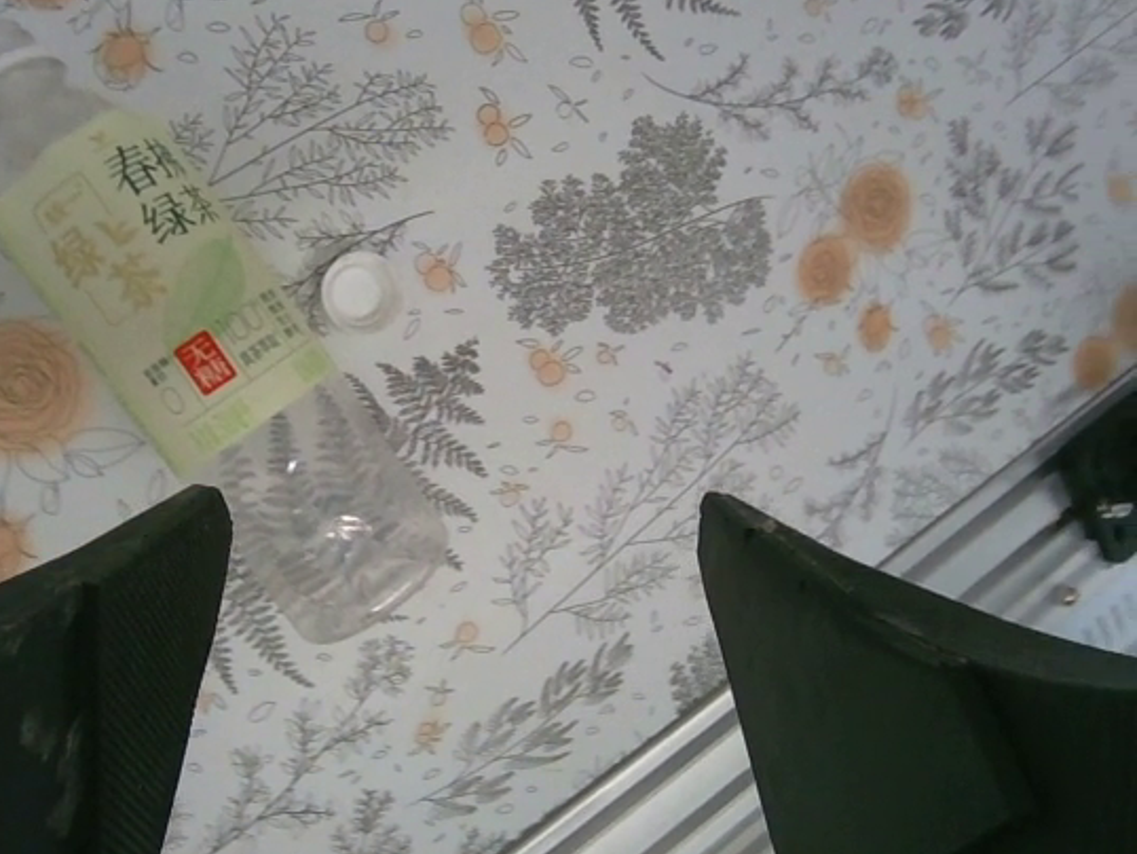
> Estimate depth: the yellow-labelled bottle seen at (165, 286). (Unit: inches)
Around 9.3 in.
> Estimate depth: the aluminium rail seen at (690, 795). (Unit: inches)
Around 14.4 in.
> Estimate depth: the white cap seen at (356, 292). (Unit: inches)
Around 12.1 in.
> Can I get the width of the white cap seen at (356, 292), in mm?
Around 28 mm.
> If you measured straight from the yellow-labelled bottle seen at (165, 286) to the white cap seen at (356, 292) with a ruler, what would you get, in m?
Around 0.085 m.
